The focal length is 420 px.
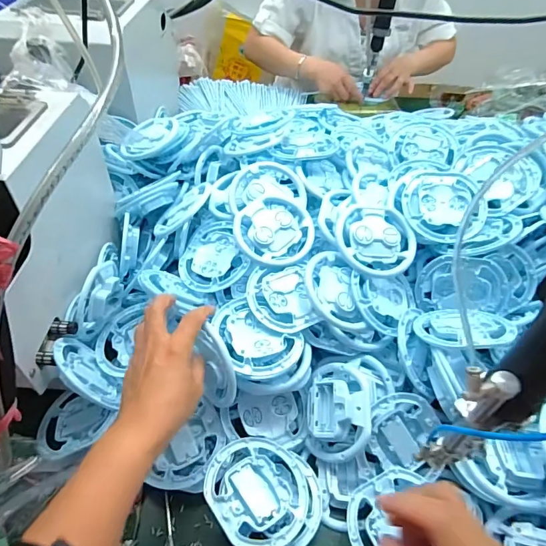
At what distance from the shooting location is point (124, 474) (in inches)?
12.51

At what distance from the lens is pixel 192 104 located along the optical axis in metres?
1.020

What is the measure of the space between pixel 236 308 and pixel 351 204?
0.685 feet

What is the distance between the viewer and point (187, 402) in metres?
0.373

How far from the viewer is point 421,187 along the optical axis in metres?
0.555

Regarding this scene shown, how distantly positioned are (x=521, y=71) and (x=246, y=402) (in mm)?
1066

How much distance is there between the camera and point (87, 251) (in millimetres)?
536

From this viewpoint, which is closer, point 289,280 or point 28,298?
point 28,298

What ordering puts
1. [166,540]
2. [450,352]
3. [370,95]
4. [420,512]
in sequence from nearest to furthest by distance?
[420,512] → [166,540] → [450,352] → [370,95]

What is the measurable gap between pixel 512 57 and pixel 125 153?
3.165 feet

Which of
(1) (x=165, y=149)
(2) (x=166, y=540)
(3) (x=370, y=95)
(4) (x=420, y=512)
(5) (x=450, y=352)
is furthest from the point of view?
(3) (x=370, y=95)

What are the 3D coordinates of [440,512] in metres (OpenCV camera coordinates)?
(0.098, 0.141, 0.245)

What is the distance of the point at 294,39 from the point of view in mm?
1147

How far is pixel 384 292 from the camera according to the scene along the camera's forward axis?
53.2 centimetres

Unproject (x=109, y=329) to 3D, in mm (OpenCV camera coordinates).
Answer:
(-209, 72, 531)

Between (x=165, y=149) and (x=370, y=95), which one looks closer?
(x=165, y=149)

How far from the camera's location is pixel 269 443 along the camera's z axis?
462 millimetres

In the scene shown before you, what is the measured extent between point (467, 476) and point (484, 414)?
204mm

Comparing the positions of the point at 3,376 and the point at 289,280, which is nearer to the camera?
the point at 3,376

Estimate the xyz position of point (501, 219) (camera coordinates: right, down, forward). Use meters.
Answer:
(0.295, -0.069, 0.539)

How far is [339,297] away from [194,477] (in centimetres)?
25.4

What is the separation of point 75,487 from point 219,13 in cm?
191.7

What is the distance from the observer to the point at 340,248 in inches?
20.22
